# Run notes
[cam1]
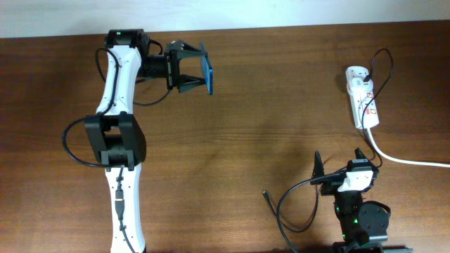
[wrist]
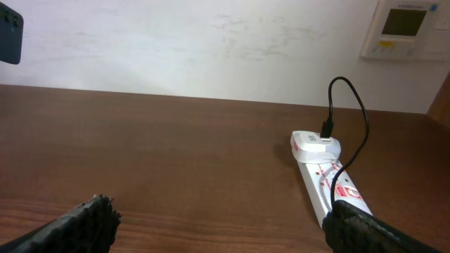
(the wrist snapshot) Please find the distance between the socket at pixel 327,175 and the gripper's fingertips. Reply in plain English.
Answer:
That's about 28.7 cm.
